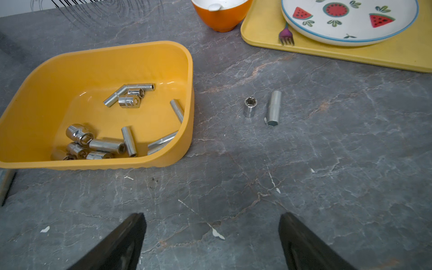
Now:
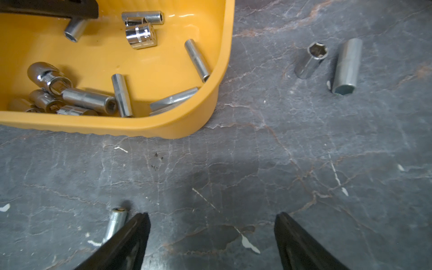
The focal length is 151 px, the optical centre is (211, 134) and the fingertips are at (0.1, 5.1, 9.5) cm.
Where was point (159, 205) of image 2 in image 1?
[156, 214]
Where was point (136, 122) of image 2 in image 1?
[140, 159]
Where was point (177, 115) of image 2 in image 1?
[165, 150]
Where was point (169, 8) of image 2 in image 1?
[158, 79]
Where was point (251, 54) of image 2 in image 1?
[215, 104]
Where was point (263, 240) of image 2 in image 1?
[226, 229]
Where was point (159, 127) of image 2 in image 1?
[154, 160]
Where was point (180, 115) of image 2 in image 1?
[167, 150]
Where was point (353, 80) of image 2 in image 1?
[276, 117]
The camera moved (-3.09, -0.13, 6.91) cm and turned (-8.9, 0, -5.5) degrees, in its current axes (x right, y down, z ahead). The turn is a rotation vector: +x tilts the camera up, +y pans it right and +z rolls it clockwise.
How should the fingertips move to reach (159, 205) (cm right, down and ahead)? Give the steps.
Match in image 1: (156, 214)
Lens distortion: small, but non-square pixels can throw off triangulation
Depth by eye ≈ 12.8 cm
Right of the camera ≈ -4.4 cm
Down from the camera ≈ 5.6 cm
Offset = (right, down, depth) - fingertips = (-4.4, 5.6, 12.8) - (0.1, 5.1, 9.5) = (-4.5, 0.5, 3.3) cm
Would the fingertips close on that exact spot? no
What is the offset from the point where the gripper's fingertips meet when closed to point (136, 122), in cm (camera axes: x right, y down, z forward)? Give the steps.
Match in image 1: (140, 159)
Lens distortion: small
With the camera's turn undone = (140, 159) rotated by (8.9, 0, 5.5) degrees = (140, 129)
Disparity in y = 129 - 122 = 7 px, too small to triangulate
Depth by eye ≈ 7.8 cm
Right of the camera = (x - centre x) * depth / focal length = (136 - 211) * 7.8 / 151 = -3.9 cm
Down from the camera = (y - centre y) * depth / focal length = (122 - 134) * 7.8 / 151 = -0.6 cm
Offset = (right, down, depth) - fingertips = (-3.9, -0.6, 7.8) - (0.1, 5.1, 9.5) = (-4.0, -5.7, -1.7) cm
Would the fingertips close on that exact spot? no
